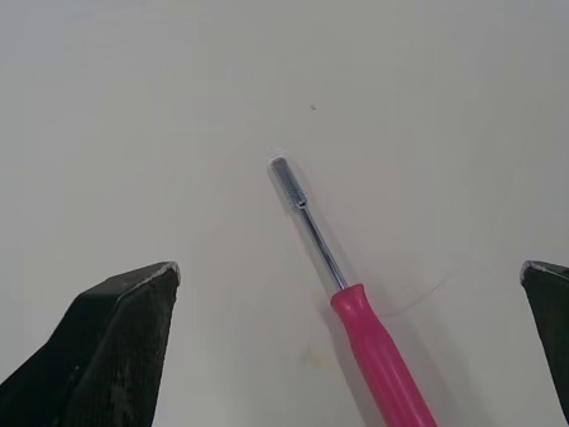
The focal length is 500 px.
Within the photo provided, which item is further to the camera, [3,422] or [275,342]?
[275,342]

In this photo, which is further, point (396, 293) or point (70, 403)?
point (396, 293)

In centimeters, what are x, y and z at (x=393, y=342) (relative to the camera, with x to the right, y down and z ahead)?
(5.3, 6.3, 23.6)

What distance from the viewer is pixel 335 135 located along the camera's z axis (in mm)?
301

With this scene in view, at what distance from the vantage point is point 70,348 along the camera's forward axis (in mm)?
67

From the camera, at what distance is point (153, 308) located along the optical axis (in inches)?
3.51

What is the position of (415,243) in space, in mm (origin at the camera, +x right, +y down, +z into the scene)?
(72, 16, 271)

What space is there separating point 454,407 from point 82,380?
0.712 ft

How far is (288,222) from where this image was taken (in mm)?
278

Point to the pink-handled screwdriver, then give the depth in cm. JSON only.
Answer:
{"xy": [376, 360], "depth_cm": 23.0}

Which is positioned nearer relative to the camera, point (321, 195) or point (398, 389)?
point (398, 389)

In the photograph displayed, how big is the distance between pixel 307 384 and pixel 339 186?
11.1 cm

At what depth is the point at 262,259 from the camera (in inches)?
10.60

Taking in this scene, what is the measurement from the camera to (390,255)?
26.8 centimetres

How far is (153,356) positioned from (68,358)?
0.91 inches

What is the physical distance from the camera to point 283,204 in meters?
0.28

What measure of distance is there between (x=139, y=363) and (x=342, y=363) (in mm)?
182

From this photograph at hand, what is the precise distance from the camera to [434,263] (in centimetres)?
26.6
